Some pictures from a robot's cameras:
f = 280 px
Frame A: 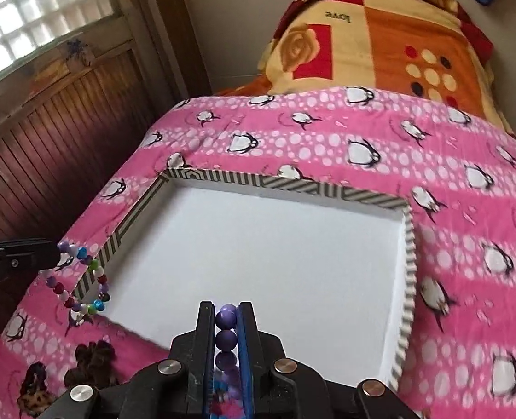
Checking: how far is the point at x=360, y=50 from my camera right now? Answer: 49.1 centimetres
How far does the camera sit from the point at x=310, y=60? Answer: 52.2 centimetres
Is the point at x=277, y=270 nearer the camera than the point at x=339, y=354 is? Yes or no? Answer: no
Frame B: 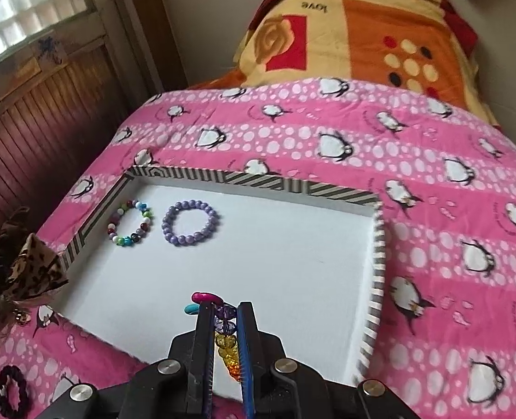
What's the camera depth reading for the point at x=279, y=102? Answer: 47.4 centimetres
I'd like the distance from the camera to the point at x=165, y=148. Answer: 45.0 centimetres
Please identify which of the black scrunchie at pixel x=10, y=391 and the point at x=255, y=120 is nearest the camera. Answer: the black scrunchie at pixel x=10, y=391
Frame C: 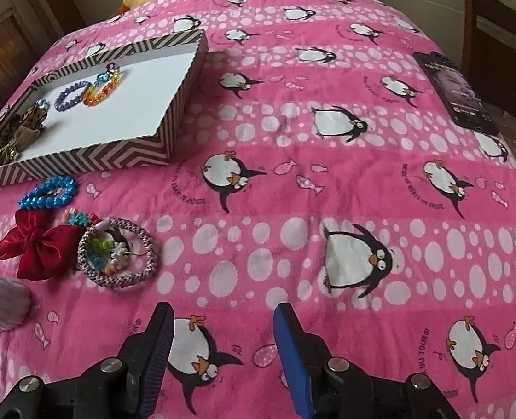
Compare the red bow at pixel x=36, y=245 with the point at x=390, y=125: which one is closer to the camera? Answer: the red bow at pixel x=36, y=245
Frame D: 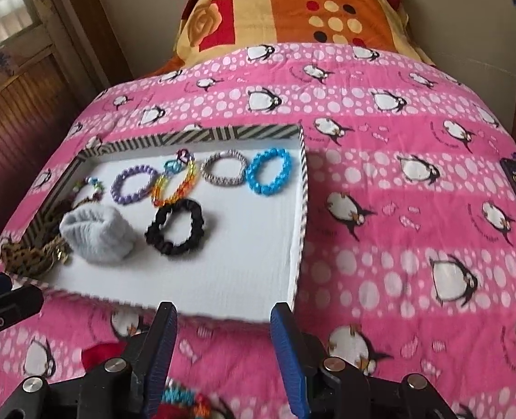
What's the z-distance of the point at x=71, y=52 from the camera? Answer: 58.4 centimetres
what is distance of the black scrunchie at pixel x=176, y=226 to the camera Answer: 28.1 centimetres
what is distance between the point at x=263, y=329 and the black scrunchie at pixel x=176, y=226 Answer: 14.6 centimetres
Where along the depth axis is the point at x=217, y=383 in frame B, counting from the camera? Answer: 19.9 centimetres
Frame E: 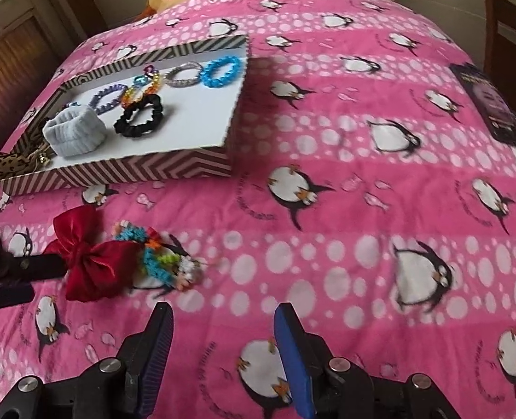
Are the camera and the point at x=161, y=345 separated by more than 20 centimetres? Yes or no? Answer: no
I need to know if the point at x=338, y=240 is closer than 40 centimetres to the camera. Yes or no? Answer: yes
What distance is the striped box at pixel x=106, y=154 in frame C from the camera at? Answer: 21.8 centimetres
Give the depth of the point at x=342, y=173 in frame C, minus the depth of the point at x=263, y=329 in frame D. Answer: 3.5 centimetres
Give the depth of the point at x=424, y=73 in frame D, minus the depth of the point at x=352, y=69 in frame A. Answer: -7.4 centimetres
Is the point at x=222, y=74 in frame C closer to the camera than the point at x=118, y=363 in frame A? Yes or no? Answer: no
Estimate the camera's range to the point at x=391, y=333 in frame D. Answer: 18.7 centimetres
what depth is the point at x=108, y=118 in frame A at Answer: 57.8 centimetres
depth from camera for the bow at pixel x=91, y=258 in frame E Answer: 19.1 centimetres
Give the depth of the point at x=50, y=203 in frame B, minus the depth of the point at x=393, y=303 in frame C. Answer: 33.9 centimetres
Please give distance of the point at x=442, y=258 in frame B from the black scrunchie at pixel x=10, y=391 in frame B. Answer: 51.4 centimetres
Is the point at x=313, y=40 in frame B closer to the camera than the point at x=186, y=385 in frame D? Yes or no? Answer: no
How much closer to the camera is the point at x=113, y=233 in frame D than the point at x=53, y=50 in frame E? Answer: 34.1 centimetres
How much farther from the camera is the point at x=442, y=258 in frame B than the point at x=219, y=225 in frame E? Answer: 5.1 centimetres
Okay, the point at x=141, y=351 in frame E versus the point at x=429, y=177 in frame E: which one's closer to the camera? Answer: the point at x=141, y=351 in frame E
